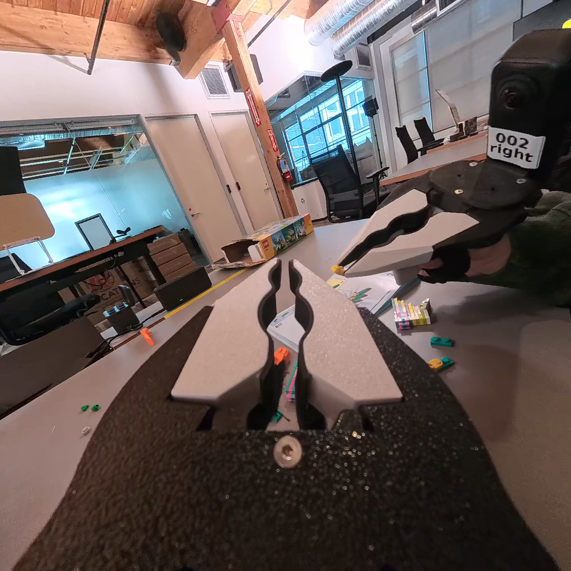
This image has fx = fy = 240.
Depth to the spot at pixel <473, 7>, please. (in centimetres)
459.1
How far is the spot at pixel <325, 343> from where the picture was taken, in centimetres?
7.9
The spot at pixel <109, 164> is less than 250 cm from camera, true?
No
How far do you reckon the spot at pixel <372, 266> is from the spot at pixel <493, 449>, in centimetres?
13.1
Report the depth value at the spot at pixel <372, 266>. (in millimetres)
186
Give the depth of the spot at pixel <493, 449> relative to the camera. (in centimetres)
13.8
